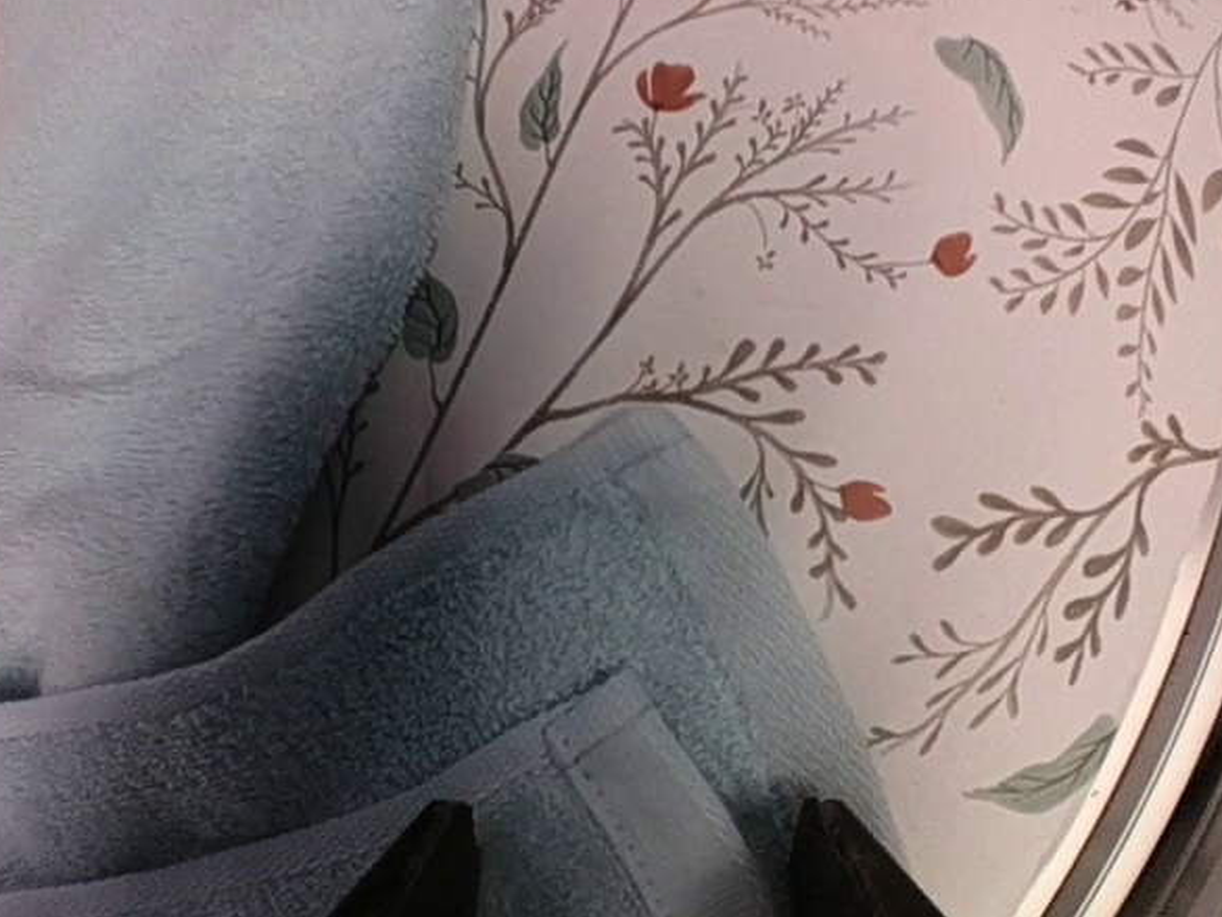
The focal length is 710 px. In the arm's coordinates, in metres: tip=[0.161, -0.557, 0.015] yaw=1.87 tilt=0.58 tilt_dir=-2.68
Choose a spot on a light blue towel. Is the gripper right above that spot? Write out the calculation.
Light blue towel: at (214, 170)
Where the gripper would land: (634, 834)
Offset right in the picture ≈ -0.079 m
Offset up in the picture ≈ 0.111 m
Picture right, in the arm's axes = (cos(yaw), sin(yaw)) = (cos(1.87), sin(1.87)) = (-0.295, 0.956)
Picture up, in the arm's axes = (-sin(yaw), cos(yaw)) = (-0.956, -0.295)
Move = offset right × picture right + offset up × picture up = -0.079 × (-0.295, 0.956) + 0.111 × (-0.956, -0.295) = (-0.083, -0.108) m
Goal = tip + move = (0.161, -0.557) + (-0.083, -0.108) = (0.078, -0.665) m
Distance to move = √((-0.083)² + (-0.108)²) = 0.136 m
Lined up (within 0.02 m)? 0.136 ≥ 0.02, so no
